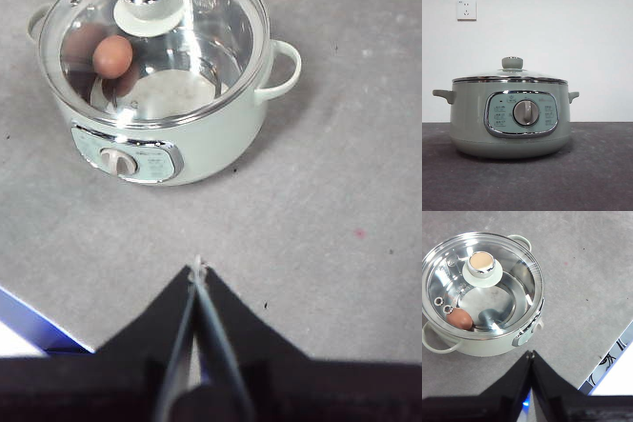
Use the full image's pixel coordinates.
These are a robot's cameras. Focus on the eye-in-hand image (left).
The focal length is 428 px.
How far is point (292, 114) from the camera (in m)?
0.55
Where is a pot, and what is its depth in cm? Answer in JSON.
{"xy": [160, 70], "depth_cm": 54.8}
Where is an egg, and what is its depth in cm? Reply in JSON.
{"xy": [113, 55], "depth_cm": 50.4}
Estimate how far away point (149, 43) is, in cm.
52.4
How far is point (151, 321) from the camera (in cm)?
9.2
